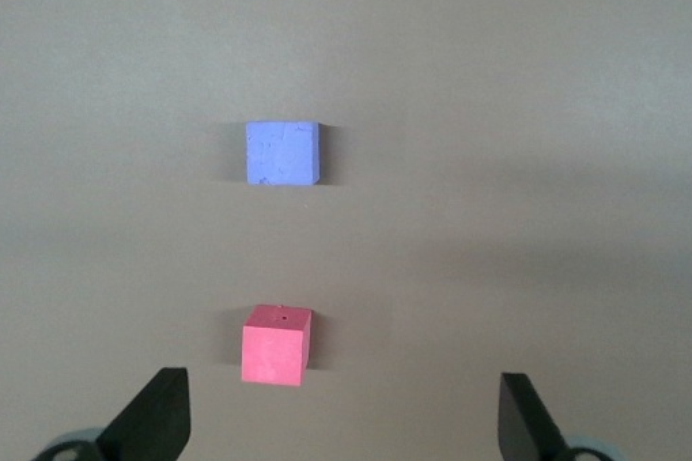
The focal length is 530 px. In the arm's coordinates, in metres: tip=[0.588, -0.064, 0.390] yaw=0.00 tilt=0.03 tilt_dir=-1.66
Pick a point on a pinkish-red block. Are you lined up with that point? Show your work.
Pinkish-red block: pixel (275, 347)
Spot straight below the gripper: (369, 219)
Offset right in the image ≈ -0.095 m
Offset up in the image ≈ -0.119 m
Image right, in the arm's axes = (cos(yaw), sin(yaw)) = (cos(0.00), sin(0.00)) = (1.000, 0.000)
Image up, in the arm's axes = (-sin(yaw), cos(yaw)) = (0.000, 1.000)
Move = offset right × image right + offset up × image up = -0.095 × (1.000, 0.000) + (-0.119) × (0.000, 1.000) = (-0.095, -0.119) m
New position = tip + move = (0.588, -0.064) + (-0.095, -0.119) = (0.493, -0.183) m
Length of the move = √((-0.095)² + (-0.119)²) = 0.152 m
Lined up (within 0.02 m)? 0.152 ≥ 0.02, so no
